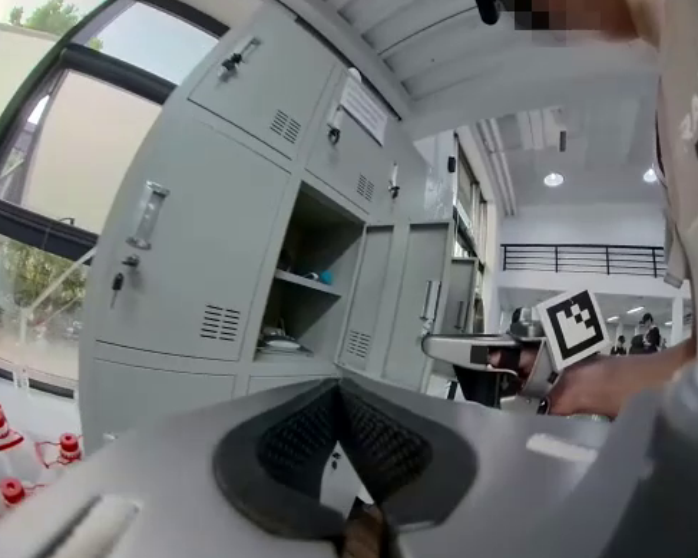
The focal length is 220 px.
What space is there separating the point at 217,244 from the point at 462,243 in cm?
424.1

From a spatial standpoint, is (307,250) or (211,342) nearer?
(211,342)

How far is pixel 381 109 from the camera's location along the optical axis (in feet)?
2.214

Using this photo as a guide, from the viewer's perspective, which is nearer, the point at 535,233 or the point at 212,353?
the point at 212,353

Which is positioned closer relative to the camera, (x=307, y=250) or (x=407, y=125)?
(x=307, y=250)

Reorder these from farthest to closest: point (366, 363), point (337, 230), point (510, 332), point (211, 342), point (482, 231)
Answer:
point (482, 231)
point (337, 230)
point (366, 363)
point (211, 342)
point (510, 332)

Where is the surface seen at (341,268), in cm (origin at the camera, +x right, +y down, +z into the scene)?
(-2.3, -3.2, 69.1)

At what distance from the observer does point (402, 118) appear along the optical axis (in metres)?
1.591

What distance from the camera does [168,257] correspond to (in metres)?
0.293

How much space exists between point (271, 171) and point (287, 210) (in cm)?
9.0

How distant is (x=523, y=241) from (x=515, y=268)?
0.893 m

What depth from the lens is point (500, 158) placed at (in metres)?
4.242

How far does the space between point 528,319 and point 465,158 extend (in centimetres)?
554.0

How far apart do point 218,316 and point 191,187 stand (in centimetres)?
23.9

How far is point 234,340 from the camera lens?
1.256 ft

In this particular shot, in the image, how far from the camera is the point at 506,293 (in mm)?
5613

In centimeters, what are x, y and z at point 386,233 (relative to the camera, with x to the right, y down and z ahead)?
(10.7, -13.1, 60.6)

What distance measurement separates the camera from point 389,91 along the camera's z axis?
134.5cm

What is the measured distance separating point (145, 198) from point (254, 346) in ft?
1.113

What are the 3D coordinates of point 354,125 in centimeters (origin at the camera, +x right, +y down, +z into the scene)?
(2.1, -47.2, 58.3)

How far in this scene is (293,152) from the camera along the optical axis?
446 mm

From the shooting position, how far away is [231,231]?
36.8cm

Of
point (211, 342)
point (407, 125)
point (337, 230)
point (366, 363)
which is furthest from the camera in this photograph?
point (407, 125)
